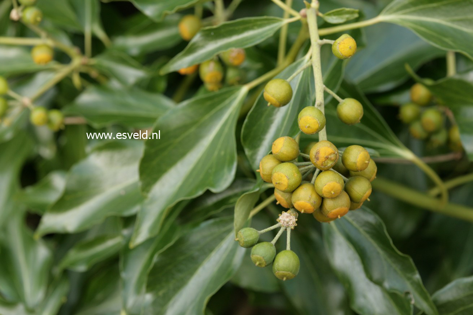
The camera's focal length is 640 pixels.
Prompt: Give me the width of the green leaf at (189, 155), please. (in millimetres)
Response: 30

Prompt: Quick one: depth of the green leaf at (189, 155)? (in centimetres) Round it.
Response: 21

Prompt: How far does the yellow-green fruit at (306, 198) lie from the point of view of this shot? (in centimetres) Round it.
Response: 16

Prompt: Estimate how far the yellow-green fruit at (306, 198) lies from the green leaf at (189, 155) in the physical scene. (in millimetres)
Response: 61

